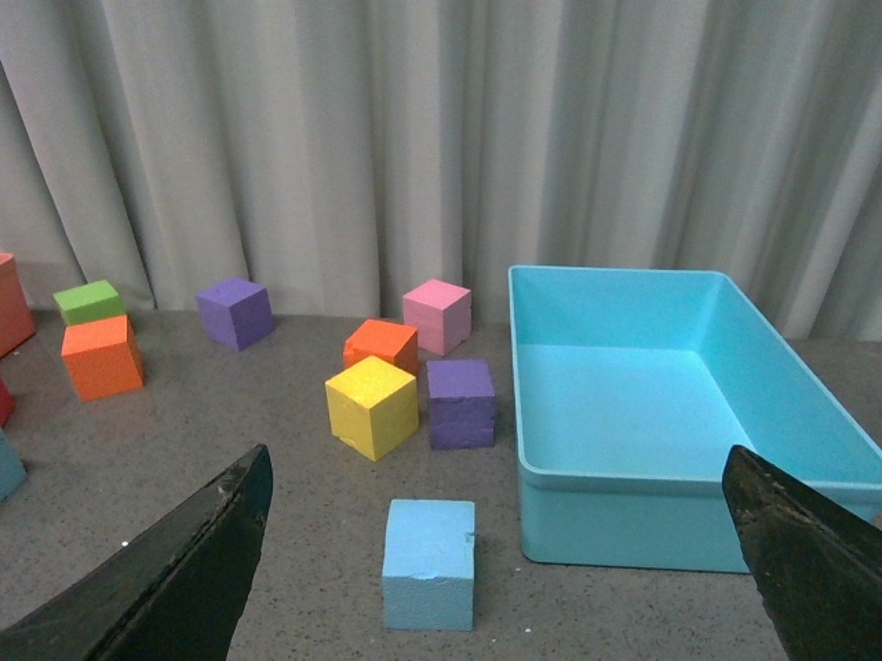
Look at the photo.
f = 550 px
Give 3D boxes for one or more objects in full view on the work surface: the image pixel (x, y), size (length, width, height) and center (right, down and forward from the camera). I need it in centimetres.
- light blue cube: [427, 581]; [5.8, 5.6, 5.5]; [-0.7, 15.8, 36.3] cm

